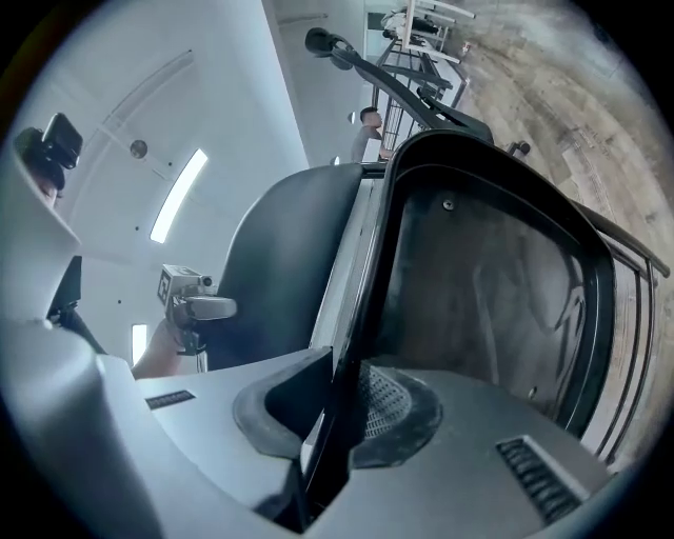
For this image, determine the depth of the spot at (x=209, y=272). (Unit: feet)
9.2
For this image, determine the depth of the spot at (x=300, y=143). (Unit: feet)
7.7
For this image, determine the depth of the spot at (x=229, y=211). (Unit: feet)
9.3
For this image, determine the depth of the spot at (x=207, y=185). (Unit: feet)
7.0
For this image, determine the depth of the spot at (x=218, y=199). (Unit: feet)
8.1
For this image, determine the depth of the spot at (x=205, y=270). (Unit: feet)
8.9
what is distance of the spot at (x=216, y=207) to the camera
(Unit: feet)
8.2
